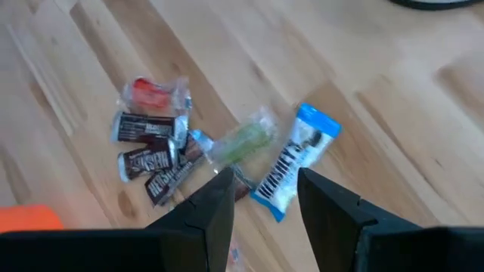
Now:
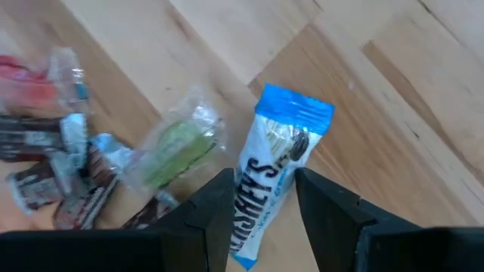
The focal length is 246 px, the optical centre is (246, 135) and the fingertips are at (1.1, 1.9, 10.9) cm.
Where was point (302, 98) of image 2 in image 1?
[322, 115]
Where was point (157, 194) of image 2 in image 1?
[231, 165]
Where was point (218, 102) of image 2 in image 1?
[274, 115]
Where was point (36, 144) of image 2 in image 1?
[151, 132]
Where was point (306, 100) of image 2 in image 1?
[324, 116]
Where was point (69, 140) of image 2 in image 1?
[178, 130]
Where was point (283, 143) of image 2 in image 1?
[307, 133]
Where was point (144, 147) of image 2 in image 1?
[223, 139]
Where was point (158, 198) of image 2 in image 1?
[231, 168]
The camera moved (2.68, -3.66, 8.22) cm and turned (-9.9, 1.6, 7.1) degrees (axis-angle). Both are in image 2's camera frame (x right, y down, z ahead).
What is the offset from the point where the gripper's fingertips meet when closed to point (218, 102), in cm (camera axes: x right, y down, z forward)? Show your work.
Match in image 1: (274, 115)
Lens distortion: small
Corrected for the turn = (274, 115) rotated by (9.9, -1.6, -7.1) degrees = (262, 68)
Shift in x = 262 - 218 = 44 px
Pixels from centre = 262 - 246 = 16 px
Depth = (focal length × move right - pixels from centre × move ahead) / shift = (246 × 2.68 - 16 × 8.22) / 44 = (659.28 - 131.52) / 44 = 527.76 / 44 = 12.0 cm
Right of the camera = (x - centre x) × depth / focal length = (218 - 246) × 12.0 / 246 = -1.4 cm
Down from the camera = (y - centre y) × depth / focal length = (102 - 135) × 12.0 / 246 = -1.6 cm
From the fingertips = (right, down, depth) - fingertips = (-1.4, -1.6, 12.0) - (1.1, 1.9, 10.9) = (-2.5, -3.5, 1.1) cm
If I closed now, would that point be between the fingertips? no
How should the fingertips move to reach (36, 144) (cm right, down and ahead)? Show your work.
Match in image 1: (151, 132)
Lens distortion: small
Corrected for the turn = (151, 132) rotated by (9.9, -1.6, -7.1) degrees = (139, 101)
Shift in x = 139 - 36 = 103 px
Pixels from centre = 139 - 246 = -107 px
Depth = (focal length × move right - pixels from centre × move ahead) / shift = (246 × 2.68 - (-107) × 8.22) / 103 = (659.28 - (-879.54)) / 103 = 1538.82 / 103 = 14.9 cm
Right of the camera ≈ -12.9 cm
Down from the camera ≈ 0.6 cm
From the fingertips = (right, down, depth) - fingertips = (-12.9, 0.6, 14.9) - (1.1, 1.9, 10.9) = (-14.0, -1.3, 4.0) cm
If I closed now, would that point be between the fingertips? no
